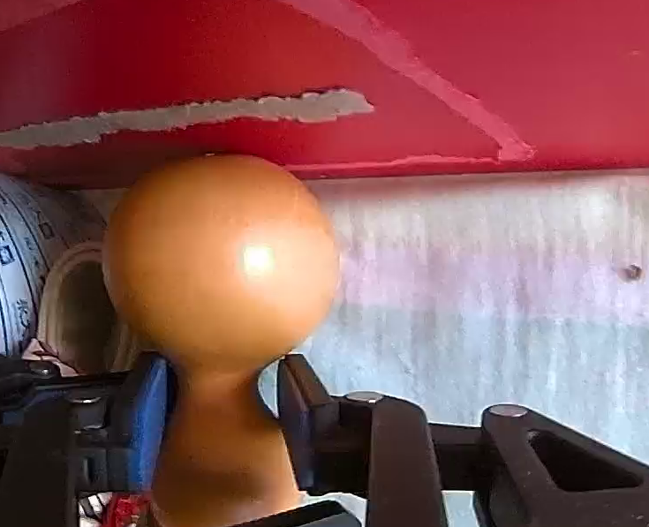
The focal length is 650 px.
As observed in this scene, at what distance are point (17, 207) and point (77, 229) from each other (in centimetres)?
2.6

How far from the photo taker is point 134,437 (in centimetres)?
9.8

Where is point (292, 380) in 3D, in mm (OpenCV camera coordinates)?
(-6, 22, 122)

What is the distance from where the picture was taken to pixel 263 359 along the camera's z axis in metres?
0.14

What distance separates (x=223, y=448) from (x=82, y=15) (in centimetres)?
8.6

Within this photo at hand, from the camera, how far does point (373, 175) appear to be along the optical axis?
176 mm

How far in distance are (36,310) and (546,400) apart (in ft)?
0.51

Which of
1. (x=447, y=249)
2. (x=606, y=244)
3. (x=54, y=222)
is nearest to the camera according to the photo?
(x=606, y=244)

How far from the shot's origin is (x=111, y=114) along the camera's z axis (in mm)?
137

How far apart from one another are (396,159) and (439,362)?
0.05m

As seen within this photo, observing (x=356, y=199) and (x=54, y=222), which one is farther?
(x=54, y=222)

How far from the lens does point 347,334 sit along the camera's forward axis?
0.584 feet

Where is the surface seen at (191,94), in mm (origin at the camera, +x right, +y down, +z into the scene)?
(-25, -33, 123)

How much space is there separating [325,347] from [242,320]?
0.06 meters

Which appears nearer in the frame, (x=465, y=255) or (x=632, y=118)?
(x=632, y=118)

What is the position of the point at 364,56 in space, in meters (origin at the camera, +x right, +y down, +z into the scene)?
(0.007, -0.032, 0.100)

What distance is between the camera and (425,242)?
0.559ft

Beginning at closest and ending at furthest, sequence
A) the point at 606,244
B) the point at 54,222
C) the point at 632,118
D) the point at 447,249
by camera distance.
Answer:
the point at 632,118
the point at 606,244
the point at 447,249
the point at 54,222

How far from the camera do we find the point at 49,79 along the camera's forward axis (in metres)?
0.12

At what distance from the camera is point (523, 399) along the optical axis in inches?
5.93

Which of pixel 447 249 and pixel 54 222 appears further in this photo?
pixel 54 222

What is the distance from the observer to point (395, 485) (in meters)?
0.07

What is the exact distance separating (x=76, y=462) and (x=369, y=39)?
2.84 inches
